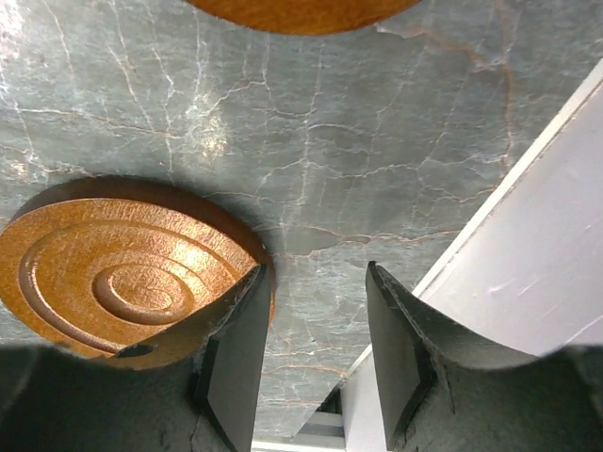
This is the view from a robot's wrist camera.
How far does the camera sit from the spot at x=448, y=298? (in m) 0.240 m
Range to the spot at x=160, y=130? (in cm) 13.4 cm
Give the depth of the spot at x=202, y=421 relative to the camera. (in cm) 6.7 cm
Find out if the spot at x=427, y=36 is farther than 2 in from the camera Yes
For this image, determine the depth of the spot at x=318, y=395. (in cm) 25.8 cm
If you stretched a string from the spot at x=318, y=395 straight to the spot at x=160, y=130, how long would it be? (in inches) 7.7 in
